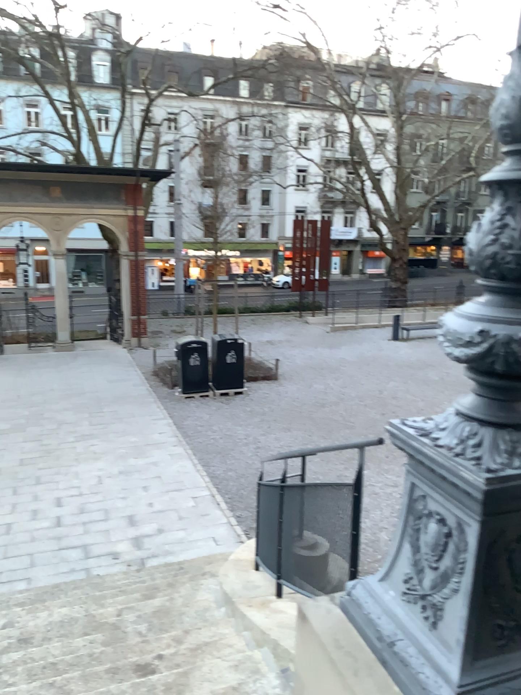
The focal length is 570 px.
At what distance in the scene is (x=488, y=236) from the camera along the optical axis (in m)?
1.59

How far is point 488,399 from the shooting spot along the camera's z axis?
169 cm

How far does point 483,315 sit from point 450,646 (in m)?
0.95

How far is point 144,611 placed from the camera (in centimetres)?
406

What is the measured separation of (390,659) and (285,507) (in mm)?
1814

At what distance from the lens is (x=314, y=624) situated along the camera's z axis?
81.9 inches

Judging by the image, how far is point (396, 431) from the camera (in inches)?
75.0

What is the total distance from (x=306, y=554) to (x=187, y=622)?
3.49ft

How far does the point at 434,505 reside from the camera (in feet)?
5.77

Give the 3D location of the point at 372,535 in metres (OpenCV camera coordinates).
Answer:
(0.57, 0.99, 2.90)

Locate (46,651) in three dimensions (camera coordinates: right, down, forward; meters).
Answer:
(-1.24, 1.82, 3.34)

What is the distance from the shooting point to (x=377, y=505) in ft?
11.3

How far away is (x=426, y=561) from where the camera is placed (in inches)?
71.5

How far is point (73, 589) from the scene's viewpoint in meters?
4.95

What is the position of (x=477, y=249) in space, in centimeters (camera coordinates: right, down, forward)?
(61, -25, 159)
